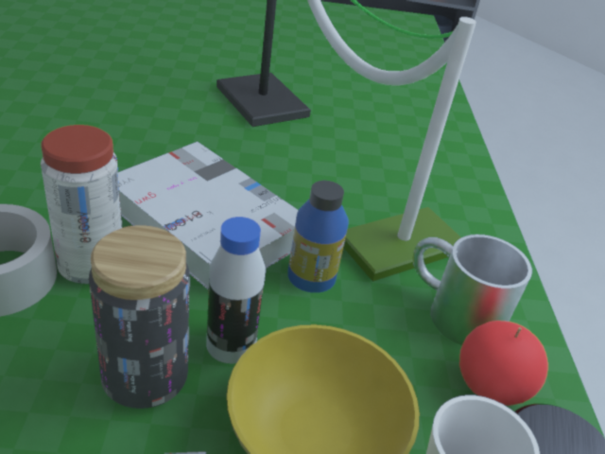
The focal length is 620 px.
What's the camera depth reading for the bottle near <319, 238> (m)? Round it.
Roughly 0.56m.
Estimate depth: the jar near <79, 194>. (in m) Round it.
Approximately 0.51m.
Range to the mug near <469, 293> (m)? Round it.
Estimated at 0.54m.
Along the viewing direction, how far away is point <66, 219> (m)? Round it.
Maybe 0.52m.
